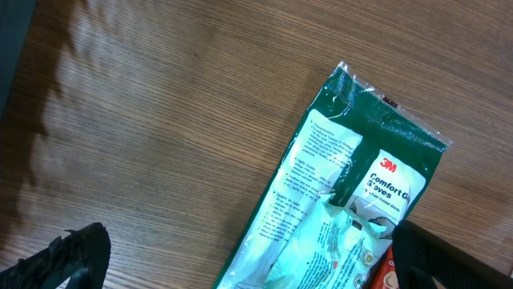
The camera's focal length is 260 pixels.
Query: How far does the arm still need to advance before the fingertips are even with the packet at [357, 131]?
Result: Close to 14.0cm.
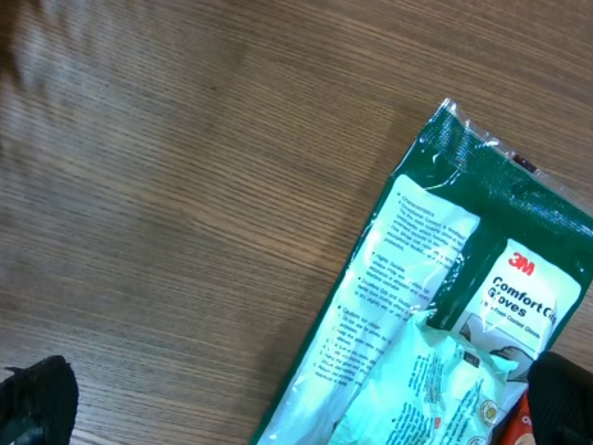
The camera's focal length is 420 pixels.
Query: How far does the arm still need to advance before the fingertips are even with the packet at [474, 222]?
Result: Close to 13.7cm.
